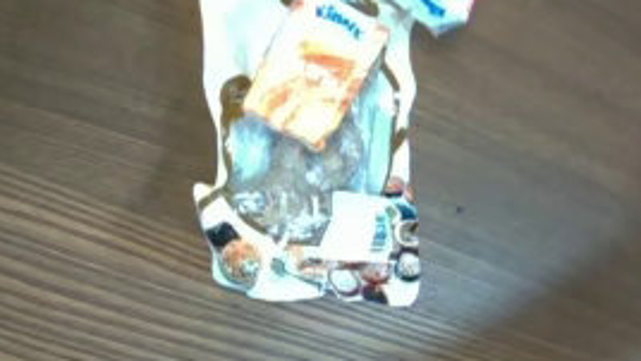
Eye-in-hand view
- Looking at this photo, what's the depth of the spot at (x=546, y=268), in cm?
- 55.7 cm
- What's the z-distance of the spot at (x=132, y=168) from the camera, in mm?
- 417 mm
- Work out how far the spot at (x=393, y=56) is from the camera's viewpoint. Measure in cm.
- 48.9 cm
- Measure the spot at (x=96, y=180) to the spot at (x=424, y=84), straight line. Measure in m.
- 0.219 m
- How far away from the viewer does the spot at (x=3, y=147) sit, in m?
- 0.384 m
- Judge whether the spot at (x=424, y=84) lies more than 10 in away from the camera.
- yes
